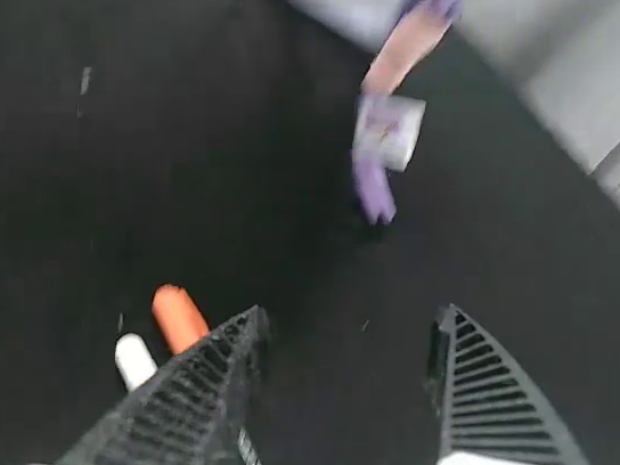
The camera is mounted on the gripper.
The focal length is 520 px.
The z-distance from the camera to the spot at <302, 272> is twenty-six centimetres.
The distance between the camera and the spot at <439, 160> comes out to thirty-three centimetres.
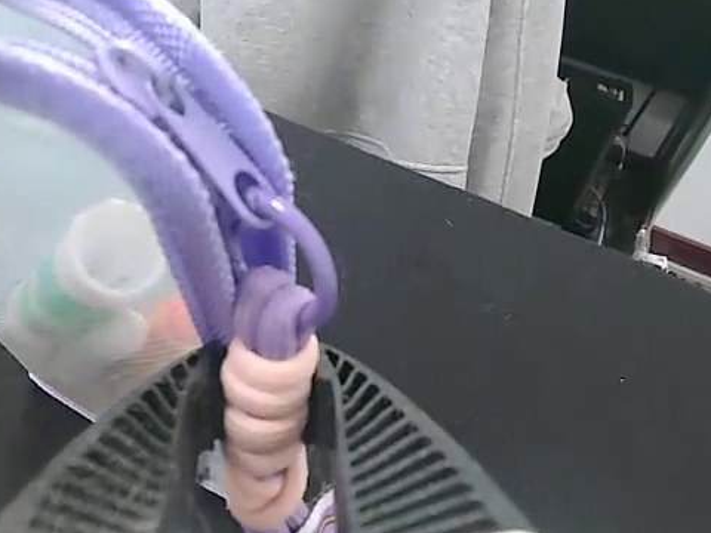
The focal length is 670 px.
The z-distance from the camera to the spot at <422, 456> is ten centimetres.
The distance between the camera and the spot at <102, 473> comes out to nine centimetres.
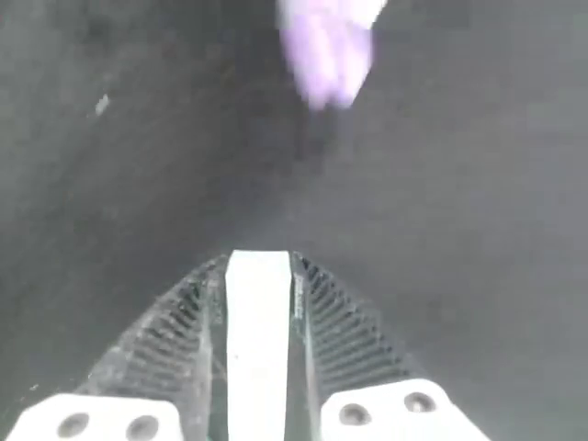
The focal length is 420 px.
The z-distance from the camera to the spot at <207, 170> is seventeen centimetres.
The distance between the camera and the spot at <348, 184> comes out to nineteen centimetres.
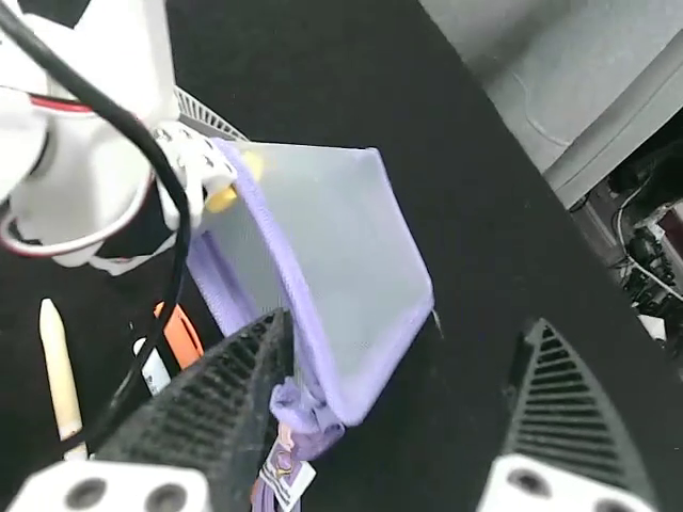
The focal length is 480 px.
The z-distance from the camera to the spot at <408, 441> is thirty-two centimetres.
The distance between the camera and the spot at <149, 370> comes out to twenty-eight centimetres.
